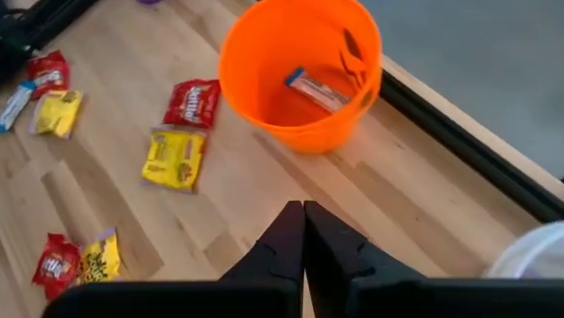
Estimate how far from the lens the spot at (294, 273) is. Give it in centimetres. 6.1 centimetres
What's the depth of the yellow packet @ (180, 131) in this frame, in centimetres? 42.0 centimetres
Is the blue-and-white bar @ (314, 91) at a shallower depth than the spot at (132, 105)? yes
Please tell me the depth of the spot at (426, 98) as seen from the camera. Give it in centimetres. 34.9 centimetres
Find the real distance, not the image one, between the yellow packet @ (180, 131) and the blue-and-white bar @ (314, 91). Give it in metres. 0.184 metres
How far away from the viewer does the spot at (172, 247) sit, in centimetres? 37.4 centimetres
